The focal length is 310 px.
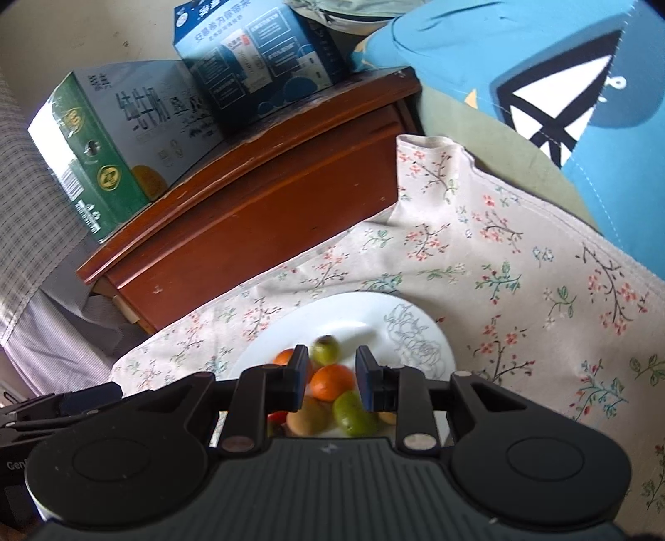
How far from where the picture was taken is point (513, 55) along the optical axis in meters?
0.114

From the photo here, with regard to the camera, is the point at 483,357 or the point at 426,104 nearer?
the point at 483,357

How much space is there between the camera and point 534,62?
0.102 m

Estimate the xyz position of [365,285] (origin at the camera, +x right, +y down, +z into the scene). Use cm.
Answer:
(3.6, 0.6, 29.8)

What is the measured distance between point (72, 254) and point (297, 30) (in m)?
0.624

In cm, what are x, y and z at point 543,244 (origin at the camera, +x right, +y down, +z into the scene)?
(14.5, -2.4, 17.1)

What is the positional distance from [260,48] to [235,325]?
43.2 centimetres

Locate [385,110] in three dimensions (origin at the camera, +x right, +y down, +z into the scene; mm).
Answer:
(62, -181, 292)

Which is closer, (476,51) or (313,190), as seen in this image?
(476,51)

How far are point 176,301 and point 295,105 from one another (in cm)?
31.9

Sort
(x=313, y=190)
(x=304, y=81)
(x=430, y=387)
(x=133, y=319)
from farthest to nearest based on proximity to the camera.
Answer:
(x=133, y=319) > (x=304, y=81) > (x=313, y=190) > (x=430, y=387)

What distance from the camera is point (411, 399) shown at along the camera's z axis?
76mm

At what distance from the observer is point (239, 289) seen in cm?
39.1

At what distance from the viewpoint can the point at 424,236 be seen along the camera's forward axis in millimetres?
320

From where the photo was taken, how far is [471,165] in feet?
0.721

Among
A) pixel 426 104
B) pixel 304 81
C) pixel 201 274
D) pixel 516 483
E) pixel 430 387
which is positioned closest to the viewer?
pixel 516 483

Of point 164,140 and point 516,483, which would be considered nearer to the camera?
point 516,483

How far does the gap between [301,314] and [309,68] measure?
15.01 inches

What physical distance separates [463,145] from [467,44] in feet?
0.351

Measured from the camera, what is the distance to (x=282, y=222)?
0.354 meters

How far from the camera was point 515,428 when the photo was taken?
55mm

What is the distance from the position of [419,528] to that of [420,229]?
316mm

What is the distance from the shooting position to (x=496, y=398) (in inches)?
2.82
